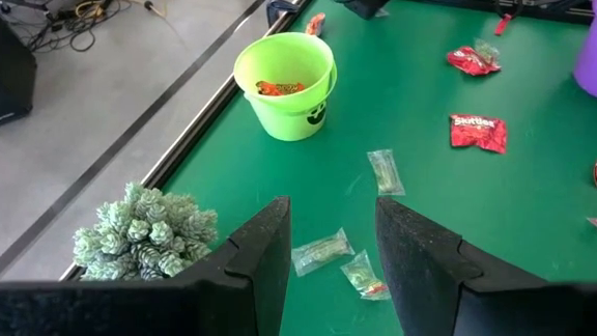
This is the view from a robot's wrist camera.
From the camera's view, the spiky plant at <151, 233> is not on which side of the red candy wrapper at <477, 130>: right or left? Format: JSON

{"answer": "right"}

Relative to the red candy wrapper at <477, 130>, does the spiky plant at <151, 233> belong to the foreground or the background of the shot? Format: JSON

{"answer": "the foreground"}

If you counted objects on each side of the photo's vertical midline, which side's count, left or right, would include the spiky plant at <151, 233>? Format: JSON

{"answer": "left"}

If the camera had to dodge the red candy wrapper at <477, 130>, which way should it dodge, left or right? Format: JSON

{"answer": "left"}

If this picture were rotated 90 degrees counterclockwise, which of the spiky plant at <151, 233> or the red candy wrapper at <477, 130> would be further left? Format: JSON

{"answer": "the red candy wrapper"}

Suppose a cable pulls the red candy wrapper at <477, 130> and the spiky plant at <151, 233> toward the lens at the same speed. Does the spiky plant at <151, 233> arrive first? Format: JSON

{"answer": "yes"}

